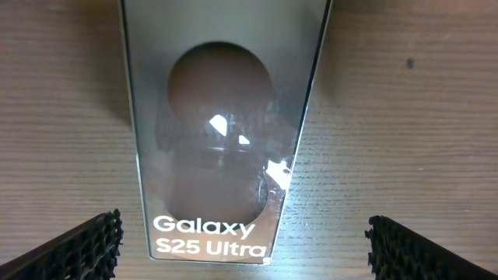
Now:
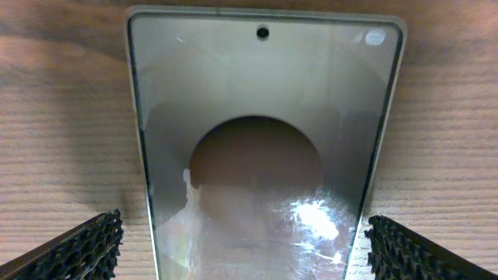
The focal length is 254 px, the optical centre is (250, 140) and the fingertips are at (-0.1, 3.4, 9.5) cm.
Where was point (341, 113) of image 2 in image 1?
[285, 42]
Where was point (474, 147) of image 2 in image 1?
[387, 82]
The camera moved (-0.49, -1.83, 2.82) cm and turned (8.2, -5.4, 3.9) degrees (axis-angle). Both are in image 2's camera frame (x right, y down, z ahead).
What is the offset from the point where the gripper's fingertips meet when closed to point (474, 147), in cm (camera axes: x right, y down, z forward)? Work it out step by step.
Match in image 1: (387, 82)
Lens distortion: small
Corrected for the turn = (387, 82) rotated by (-8.2, 5.4, -3.9) degrees = (412, 107)
Parallax in x = 412 - 474 = -62 px
Pixels from centre = 412 - 250 = 162 px
Depth = (focal length * move right - pixels from centre * move ahead) / parallax = (254 * (-0.49) - 162 * 2.82) / (-62) = (-124.46 - 456.84) / (-62) = -581.3 / (-62) = 9.4 cm
Right of the camera = (x - centre x) * depth / focal length = (474 - 250) * 9.4 / 254 = 8.3 cm
Down from the camera = (y - centre y) * depth / focal length = (147 - 140) * 9.4 / 254 = 0.3 cm
From the fingertips = (right, down, depth) - fingertips = (8.3, 0.3, 9.4) - (-0.1, 3.4, 9.5) = (8.4, -3.1, -0.1) cm
Would closing now pinch that exact spot? no
